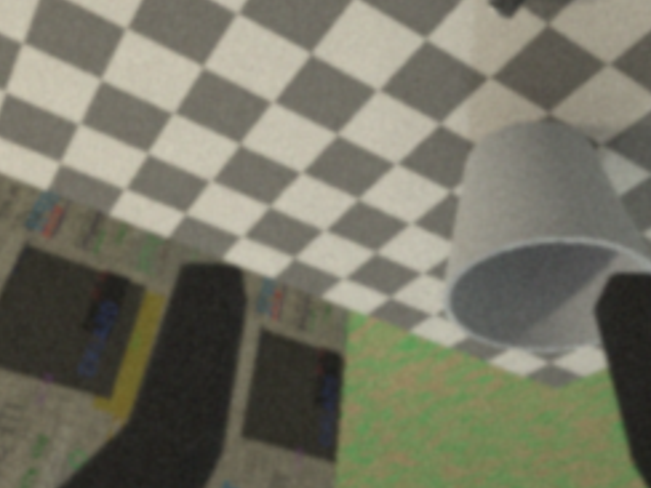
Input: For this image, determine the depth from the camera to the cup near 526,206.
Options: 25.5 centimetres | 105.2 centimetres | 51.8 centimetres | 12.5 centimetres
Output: 25.5 centimetres
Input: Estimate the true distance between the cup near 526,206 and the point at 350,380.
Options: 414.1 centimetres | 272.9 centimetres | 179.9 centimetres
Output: 179.9 centimetres
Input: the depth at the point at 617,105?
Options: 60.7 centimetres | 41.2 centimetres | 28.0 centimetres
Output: 28.0 centimetres
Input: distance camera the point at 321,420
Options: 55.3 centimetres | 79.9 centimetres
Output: 79.9 centimetres
